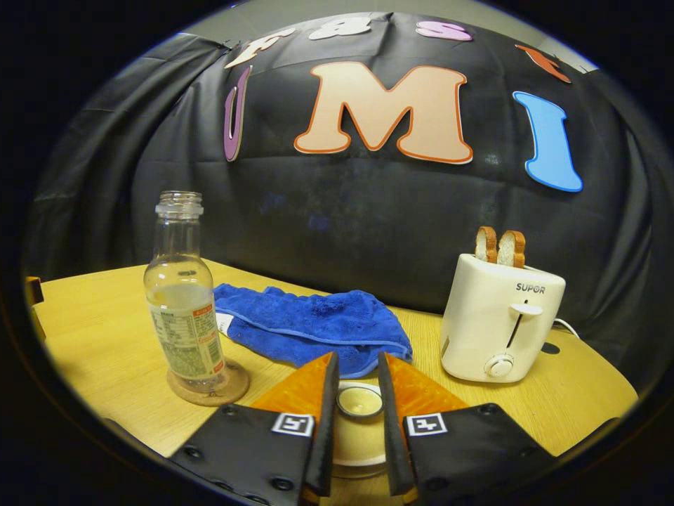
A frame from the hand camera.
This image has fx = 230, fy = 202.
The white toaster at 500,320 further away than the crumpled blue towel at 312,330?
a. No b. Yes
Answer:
a.
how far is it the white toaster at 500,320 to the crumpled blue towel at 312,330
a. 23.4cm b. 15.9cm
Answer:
a.
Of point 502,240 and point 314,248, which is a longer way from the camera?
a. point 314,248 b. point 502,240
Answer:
a.
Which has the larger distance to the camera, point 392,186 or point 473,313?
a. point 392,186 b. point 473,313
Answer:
a.
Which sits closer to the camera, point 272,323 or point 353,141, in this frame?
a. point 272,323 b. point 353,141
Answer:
a.
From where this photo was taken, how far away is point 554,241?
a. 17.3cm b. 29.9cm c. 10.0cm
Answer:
b.
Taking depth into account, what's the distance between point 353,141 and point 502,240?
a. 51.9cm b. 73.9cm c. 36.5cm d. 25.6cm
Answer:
c.
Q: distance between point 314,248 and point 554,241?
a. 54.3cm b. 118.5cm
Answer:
a.
